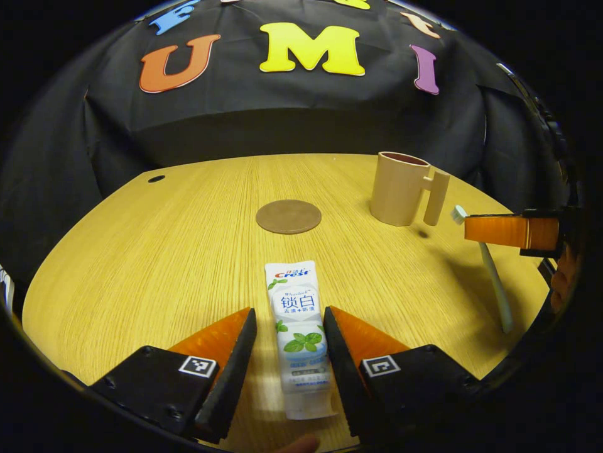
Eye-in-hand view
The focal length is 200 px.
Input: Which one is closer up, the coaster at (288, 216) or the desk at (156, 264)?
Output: The desk
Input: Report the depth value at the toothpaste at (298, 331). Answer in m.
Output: 0.123 metres
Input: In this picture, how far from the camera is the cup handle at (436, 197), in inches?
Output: 8.1 inches
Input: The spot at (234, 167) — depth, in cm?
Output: 50.9 centimetres
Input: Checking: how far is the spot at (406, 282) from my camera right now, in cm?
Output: 18.0 centimetres
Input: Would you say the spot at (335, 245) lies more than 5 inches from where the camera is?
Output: Yes
